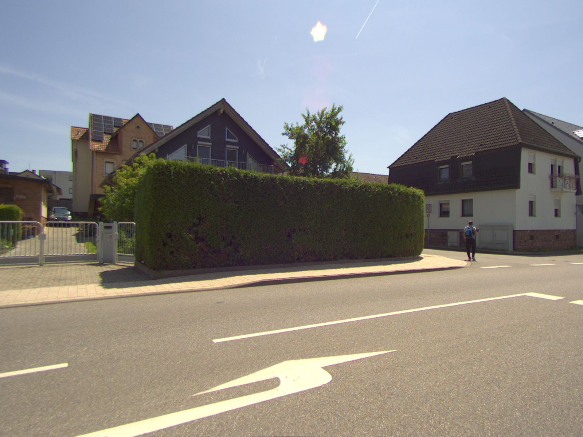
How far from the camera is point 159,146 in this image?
21854mm

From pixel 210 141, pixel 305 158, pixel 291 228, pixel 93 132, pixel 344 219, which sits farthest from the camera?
pixel 93 132

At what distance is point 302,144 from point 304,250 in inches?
419

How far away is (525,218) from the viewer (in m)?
24.7

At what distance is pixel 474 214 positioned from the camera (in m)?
26.0

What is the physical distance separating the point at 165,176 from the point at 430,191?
80.6ft

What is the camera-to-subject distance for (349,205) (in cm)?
1196

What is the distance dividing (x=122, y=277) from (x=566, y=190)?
32.2 m

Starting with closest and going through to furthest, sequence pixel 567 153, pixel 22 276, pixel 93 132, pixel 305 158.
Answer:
1. pixel 22 276
2. pixel 305 158
3. pixel 567 153
4. pixel 93 132

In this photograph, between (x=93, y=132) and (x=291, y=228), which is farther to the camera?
(x=93, y=132)

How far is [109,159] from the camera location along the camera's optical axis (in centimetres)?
4100

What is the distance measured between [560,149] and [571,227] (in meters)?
8.20

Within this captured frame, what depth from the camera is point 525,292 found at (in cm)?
761

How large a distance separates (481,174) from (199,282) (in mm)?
23808

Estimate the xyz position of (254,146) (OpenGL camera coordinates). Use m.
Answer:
(-2.66, 4.88, -25.39)

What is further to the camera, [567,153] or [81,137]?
[81,137]

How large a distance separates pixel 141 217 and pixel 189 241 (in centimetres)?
129

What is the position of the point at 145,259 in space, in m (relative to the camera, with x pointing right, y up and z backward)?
(-3.67, -0.99, -8.98)

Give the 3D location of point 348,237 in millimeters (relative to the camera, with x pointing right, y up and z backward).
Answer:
(1893, -603, -11957)

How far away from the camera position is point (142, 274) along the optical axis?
9.12 m

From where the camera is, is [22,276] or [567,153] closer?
[22,276]

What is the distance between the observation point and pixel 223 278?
8.47 m

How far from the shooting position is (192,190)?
9.12 m
